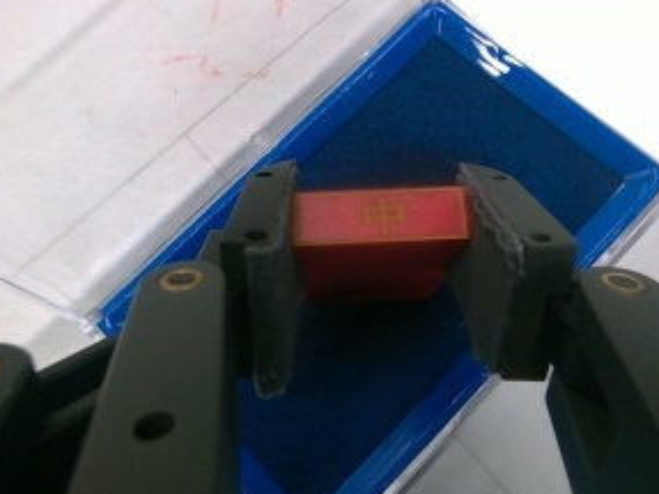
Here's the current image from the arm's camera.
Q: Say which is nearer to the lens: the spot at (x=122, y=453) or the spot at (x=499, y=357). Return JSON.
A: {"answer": "spot at (x=122, y=453)"}
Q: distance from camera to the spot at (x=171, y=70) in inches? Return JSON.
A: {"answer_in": 6.6}
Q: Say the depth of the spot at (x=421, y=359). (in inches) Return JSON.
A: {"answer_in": 4.8}
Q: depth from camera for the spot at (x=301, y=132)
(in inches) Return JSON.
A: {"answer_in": 5.4}
